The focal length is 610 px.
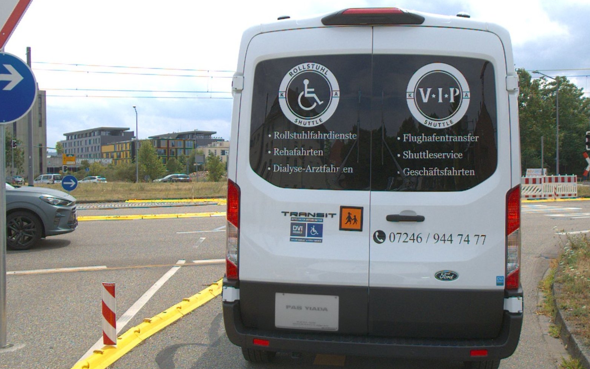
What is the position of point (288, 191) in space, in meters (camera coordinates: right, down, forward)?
(-0.04, 0.04, 3.93)

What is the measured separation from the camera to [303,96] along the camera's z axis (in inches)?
151

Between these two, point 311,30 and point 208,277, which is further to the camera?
point 208,277

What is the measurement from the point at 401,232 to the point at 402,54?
1062 millimetres

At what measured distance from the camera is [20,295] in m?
7.62

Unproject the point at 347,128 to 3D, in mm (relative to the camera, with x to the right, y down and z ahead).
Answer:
(333, -338, 3894)

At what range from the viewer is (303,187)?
12.9ft

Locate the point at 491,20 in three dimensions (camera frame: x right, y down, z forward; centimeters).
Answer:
(125, -99, 385)

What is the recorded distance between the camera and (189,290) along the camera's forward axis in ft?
25.7

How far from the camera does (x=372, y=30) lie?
3884 millimetres

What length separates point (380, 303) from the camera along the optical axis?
149 inches

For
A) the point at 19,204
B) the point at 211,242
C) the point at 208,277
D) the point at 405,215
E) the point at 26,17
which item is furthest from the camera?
the point at 211,242

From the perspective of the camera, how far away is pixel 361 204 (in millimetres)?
3796

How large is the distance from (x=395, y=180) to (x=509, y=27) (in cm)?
120

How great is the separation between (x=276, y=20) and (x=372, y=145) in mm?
1037

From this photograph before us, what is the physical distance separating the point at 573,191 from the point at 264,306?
89.4 feet

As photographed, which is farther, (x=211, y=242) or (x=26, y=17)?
(x=211, y=242)

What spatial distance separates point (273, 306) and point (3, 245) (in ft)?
30.3

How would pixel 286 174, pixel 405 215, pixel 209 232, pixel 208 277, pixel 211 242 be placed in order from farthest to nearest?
pixel 209 232, pixel 211 242, pixel 208 277, pixel 286 174, pixel 405 215

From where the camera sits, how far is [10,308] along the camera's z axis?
6.90 meters

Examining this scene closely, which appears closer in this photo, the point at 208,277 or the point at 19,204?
the point at 208,277

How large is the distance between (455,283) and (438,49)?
140cm

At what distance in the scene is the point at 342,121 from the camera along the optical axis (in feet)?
12.7
